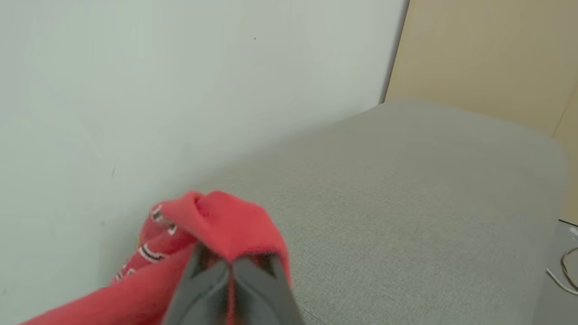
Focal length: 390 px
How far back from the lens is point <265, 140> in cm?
Maybe 100.7 cm.

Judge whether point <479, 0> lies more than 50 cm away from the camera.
Yes

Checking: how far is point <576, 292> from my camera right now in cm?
Close to 104.3 cm.

